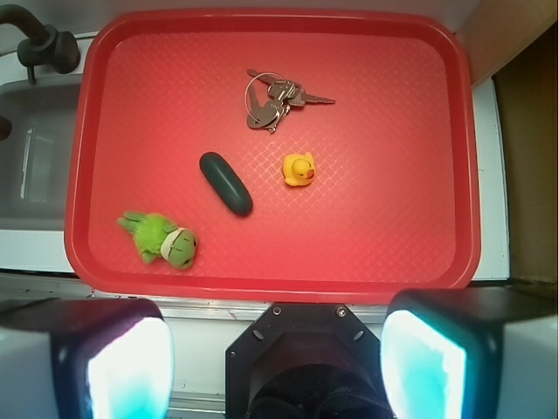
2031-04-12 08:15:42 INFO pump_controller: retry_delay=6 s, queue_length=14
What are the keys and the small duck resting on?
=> A red tray
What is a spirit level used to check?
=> A spirit level is used to check whether a surface is perfectly horizontal or vertical.
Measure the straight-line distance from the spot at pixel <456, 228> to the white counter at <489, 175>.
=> The direct distance between the spot at pixel <456, 228> and the white counter at <489, 175> works out to 7.4 centimeters.
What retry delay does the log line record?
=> The log line records a retry delay of 6 s.
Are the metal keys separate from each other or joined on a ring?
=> Joined on a ring
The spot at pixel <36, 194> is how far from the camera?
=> Relative to the camera, the spot at pixel <36, 194> sits at a depth of 30.9 centimeters.
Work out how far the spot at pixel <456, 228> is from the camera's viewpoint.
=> Judging by eye, the spot at pixel <456, 228> is 28.7 centimeters from the camera.
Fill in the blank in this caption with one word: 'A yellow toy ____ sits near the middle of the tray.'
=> Duck
